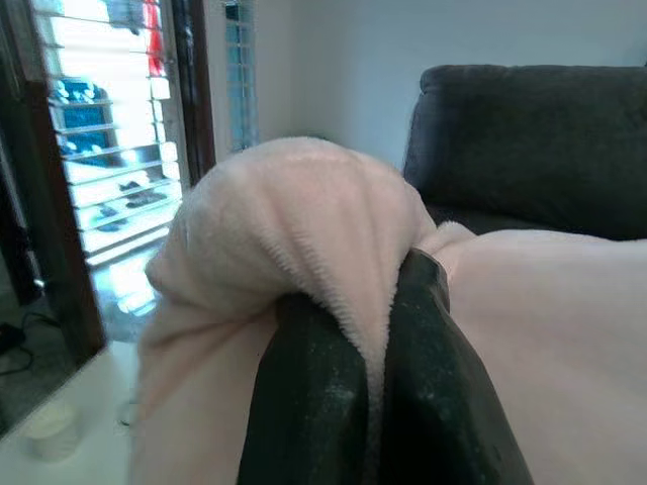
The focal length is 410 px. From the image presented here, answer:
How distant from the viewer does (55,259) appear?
0.842 metres

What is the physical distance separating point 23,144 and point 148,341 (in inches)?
36.70

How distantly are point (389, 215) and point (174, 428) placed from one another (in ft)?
0.253

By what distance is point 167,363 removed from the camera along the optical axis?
0.110m

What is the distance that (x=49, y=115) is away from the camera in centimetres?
75.4

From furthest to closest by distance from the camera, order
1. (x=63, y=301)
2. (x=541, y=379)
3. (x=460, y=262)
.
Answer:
(x=63, y=301)
(x=460, y=262)
(x=541, y=379)

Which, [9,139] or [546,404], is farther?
[9,139]

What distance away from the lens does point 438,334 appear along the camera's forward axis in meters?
0.060

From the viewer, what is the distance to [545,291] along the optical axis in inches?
4.08

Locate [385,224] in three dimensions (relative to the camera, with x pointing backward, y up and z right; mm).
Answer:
(-73, 3, 11)

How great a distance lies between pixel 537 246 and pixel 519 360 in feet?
0.130

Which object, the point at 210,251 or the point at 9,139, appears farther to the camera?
the point at 9,139

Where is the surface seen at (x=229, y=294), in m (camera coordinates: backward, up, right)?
(-0.084, -0.011, -0.020)

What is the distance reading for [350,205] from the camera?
0.069 m

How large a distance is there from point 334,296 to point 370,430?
0.81 inches

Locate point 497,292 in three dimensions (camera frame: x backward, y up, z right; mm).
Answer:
(-106, -14, 45)

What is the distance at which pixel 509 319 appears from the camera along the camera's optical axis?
0.100 metres

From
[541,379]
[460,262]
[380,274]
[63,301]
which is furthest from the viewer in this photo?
[63,301]

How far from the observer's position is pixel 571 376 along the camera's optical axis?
8.8 cm

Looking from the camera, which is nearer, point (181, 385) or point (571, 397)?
point (571, 397)

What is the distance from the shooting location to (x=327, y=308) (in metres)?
0.065
